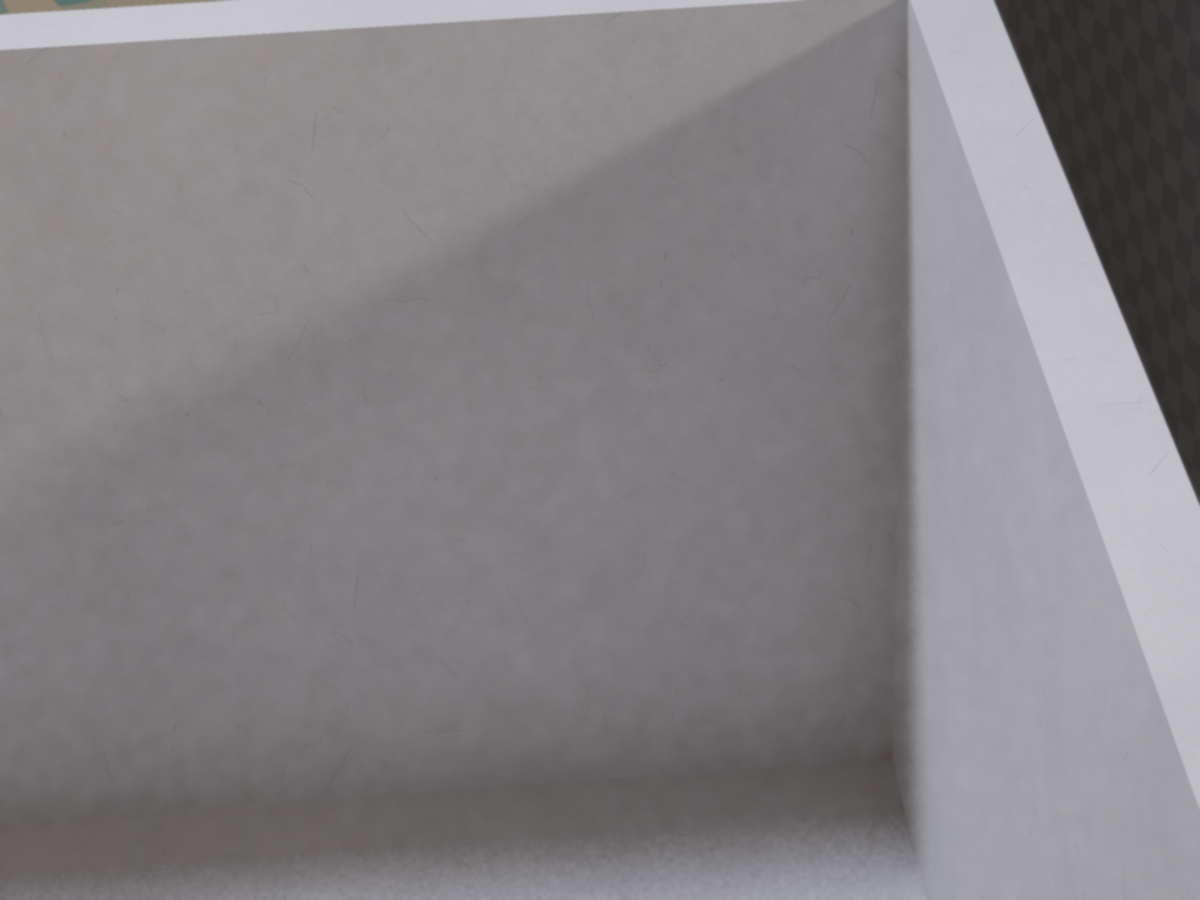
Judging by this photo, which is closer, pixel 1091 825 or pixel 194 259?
pixel 1091 825

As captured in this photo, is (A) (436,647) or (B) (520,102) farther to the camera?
(A) (436,647)

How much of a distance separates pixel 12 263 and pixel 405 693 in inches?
4.67

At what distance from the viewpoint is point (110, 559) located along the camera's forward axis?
2.000 ft

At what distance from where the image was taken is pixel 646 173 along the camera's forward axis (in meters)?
0.57

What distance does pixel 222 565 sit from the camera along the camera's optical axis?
0.61 meters

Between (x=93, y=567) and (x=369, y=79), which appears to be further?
(x=93, y=567)

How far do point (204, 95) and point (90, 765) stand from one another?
14.8 cm

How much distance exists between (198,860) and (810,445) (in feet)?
0.47

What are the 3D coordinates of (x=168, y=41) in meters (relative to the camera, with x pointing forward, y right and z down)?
(0.553, -0.073, -0.069)

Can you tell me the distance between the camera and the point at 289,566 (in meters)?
0.61

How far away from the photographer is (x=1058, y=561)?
45.2cm

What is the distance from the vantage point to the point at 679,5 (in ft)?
1.83

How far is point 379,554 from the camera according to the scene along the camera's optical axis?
613 mm

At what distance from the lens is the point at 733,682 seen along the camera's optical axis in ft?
2.09

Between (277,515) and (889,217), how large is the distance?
0.13m

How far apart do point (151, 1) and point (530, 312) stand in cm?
41.2

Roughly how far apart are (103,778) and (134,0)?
15.21 inches

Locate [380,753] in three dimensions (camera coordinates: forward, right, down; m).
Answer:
(0.639, -0.043, 0.060)

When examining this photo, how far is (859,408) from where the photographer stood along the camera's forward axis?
604 millimetres

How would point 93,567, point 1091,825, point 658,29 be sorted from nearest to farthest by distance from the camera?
point 1091,825, point 658,29, point 93,567

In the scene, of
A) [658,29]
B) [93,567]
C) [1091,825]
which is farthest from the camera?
[93,567]

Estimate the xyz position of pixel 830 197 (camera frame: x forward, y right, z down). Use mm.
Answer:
(579, 41, -45)
